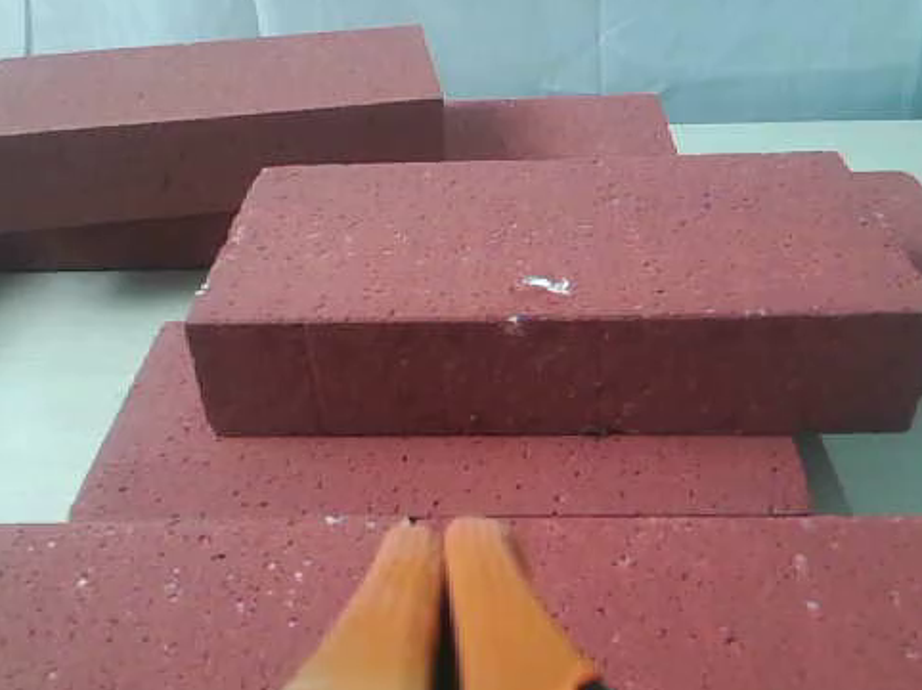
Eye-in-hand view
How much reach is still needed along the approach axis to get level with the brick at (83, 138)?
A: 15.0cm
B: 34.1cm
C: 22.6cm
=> B: 34.1cm
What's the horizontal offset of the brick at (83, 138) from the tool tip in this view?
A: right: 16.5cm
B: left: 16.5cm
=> B: left: 16.5cm
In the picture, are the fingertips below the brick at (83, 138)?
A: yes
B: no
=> A: yes
